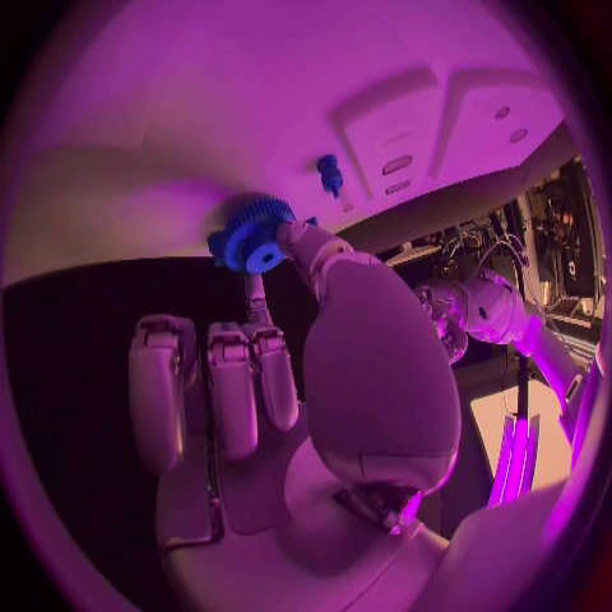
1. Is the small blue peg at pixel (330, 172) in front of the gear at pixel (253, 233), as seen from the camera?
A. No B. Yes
B.
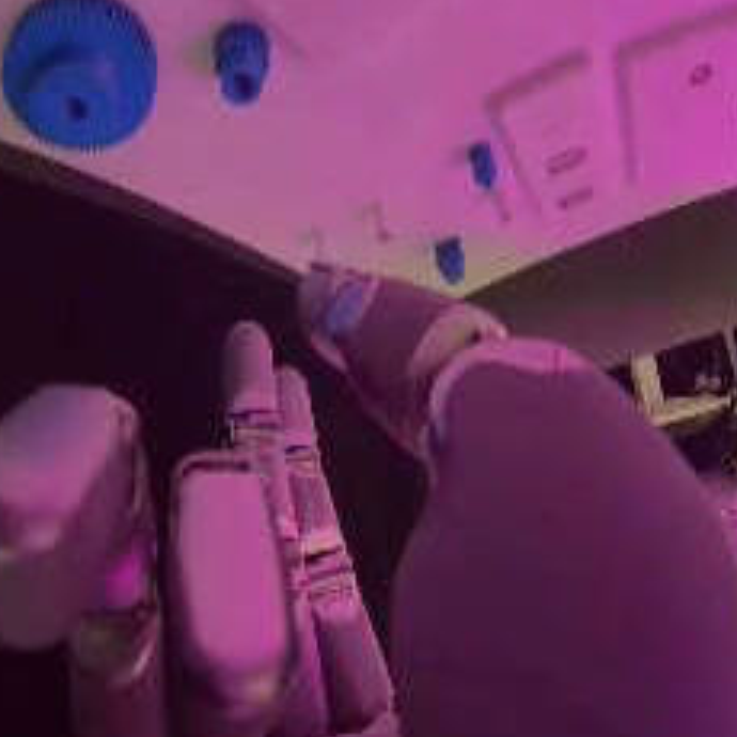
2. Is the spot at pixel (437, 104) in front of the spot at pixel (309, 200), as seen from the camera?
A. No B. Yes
B.
